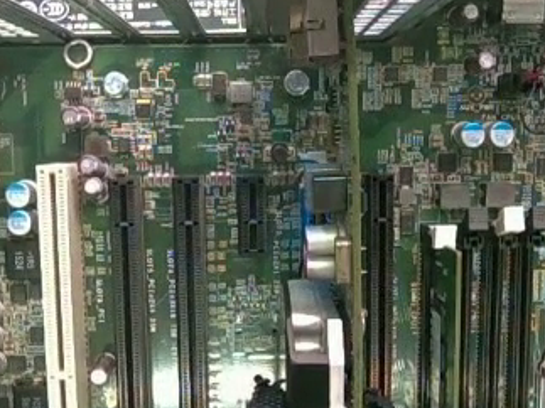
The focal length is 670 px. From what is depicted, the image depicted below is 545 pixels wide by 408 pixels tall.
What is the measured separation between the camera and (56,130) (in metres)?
0.216

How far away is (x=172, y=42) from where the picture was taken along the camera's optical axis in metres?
0.214

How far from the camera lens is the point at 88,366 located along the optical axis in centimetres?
22.2

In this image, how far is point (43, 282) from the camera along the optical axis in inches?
8.29

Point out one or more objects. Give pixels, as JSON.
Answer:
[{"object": "gpu", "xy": [316, 365]}]

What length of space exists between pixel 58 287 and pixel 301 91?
0.326 feet

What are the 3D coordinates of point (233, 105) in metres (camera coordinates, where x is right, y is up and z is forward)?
(-0.013, 0.032, 0.217)

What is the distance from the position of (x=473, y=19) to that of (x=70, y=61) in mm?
129

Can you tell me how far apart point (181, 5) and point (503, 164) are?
0.119m

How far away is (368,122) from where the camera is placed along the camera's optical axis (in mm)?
217

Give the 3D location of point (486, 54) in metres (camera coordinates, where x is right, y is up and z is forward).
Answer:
(0.068, 0.047, 0.208)

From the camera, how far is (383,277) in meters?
0.220

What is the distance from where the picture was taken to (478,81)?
0.709 feet

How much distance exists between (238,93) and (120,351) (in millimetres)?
94

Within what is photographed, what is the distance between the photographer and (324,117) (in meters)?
0.217
